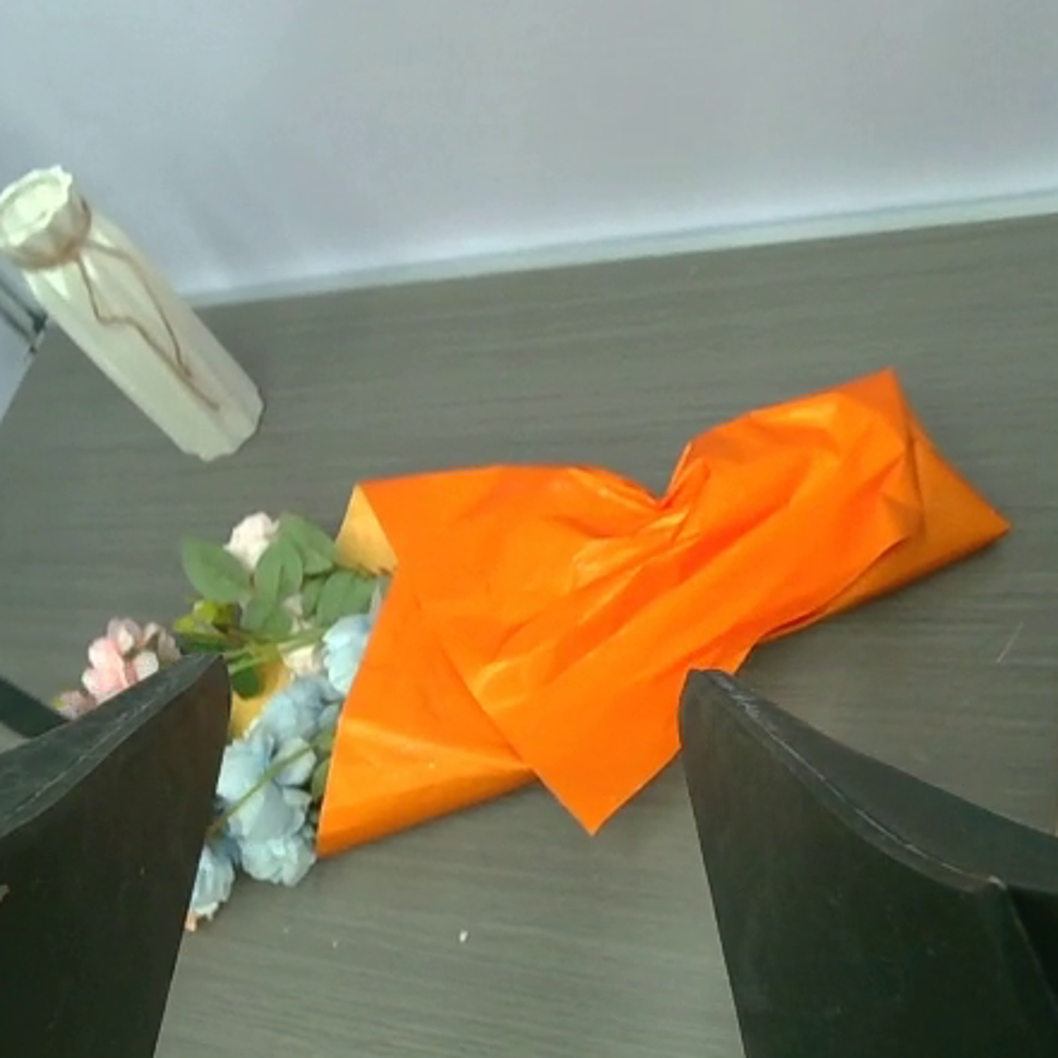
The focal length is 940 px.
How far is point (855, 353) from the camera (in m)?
0.616
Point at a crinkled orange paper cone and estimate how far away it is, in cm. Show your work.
Pixel: (555, 600)
Endpoints: (358, 682), (973, 550)
Apparent span = √((973 − 358)² + (682 − 550)²) = 629 px
Physical span ≈ 34.9 cm
Depth = focal length × physical span ÷ apparent span = 940 × 34.9 ÷ 629 = 52.2 cm
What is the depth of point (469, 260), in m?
0.799
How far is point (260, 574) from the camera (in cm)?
61.7
